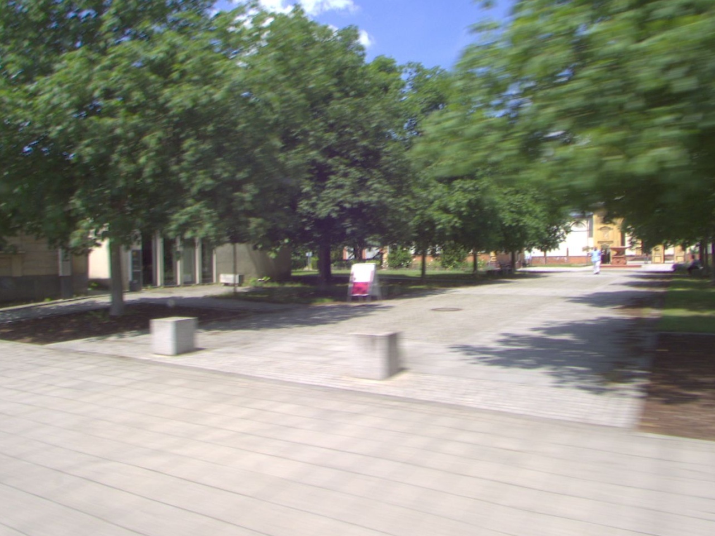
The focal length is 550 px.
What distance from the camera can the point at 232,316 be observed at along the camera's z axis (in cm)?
1346

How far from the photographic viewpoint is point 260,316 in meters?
13.3

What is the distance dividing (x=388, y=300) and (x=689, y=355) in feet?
34.8

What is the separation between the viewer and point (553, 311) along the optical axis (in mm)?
13042

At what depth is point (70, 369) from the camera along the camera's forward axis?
719cm

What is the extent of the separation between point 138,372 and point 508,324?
6.91m

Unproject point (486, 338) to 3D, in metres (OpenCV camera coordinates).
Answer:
(2.13, 1.12, 9.16)

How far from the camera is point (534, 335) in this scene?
372 inches

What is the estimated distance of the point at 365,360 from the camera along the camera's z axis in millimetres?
6300

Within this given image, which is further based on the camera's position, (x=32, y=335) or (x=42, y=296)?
(x=42, y=296)

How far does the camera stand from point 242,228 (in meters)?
10.9

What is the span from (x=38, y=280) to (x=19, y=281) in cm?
53

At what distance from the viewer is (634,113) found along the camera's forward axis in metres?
4.88

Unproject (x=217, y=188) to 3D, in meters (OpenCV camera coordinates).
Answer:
(-2.62, -1.43, 10.12)

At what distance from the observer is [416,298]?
17876 millimetres

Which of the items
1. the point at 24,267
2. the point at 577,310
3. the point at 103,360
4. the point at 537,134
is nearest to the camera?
the point at 537,134

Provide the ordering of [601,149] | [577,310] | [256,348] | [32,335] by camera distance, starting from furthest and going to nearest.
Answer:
1. [577,310]
2. [32,335]
3. [256,348]
4. [601,149]

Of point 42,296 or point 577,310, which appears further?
point 42,296

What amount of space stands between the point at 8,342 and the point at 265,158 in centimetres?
563

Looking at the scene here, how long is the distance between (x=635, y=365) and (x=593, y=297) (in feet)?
35.4

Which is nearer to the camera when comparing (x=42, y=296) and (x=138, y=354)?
(x=138, y=354)

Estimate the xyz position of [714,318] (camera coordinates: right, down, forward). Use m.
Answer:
(7.16, 0.98, 11.27)

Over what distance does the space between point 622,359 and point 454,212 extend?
16.9 metres
